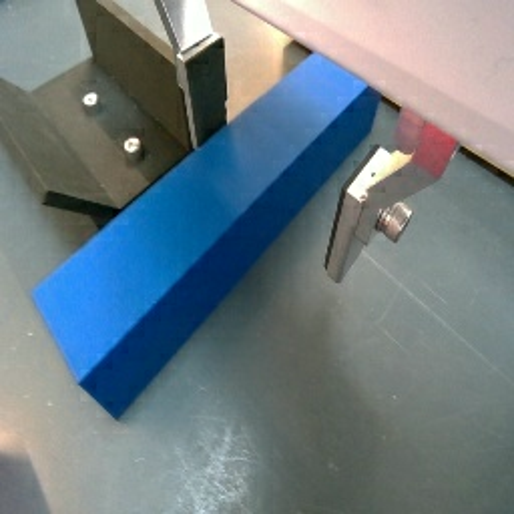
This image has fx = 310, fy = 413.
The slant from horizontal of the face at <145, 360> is 90°.
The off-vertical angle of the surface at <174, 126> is 0°.
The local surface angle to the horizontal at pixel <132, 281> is 0°.
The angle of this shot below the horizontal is 55°.
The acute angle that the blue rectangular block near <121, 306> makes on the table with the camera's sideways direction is 46°.
